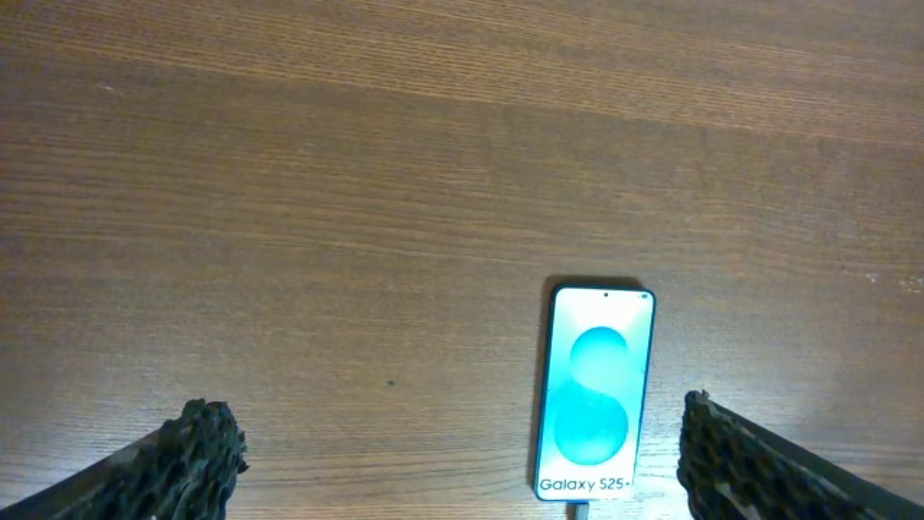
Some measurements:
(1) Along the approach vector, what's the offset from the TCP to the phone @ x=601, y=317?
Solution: 205 millimeters
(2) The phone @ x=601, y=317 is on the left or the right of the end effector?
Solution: right
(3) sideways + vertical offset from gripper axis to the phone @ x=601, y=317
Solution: right by 96 millimeters and down by 106 millimeters
